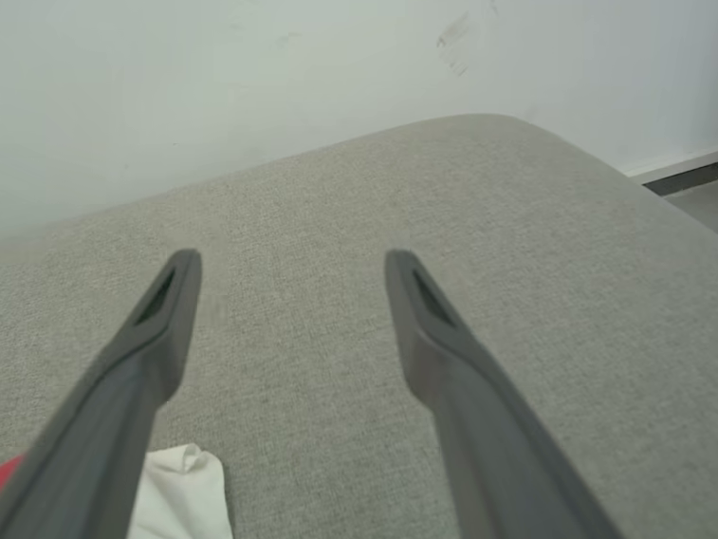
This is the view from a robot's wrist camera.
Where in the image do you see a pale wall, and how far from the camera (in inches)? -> (61, 43), 17 in
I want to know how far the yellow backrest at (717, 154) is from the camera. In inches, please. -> This image doesn't seem to have a yellow backrest in it.
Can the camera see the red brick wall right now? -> No
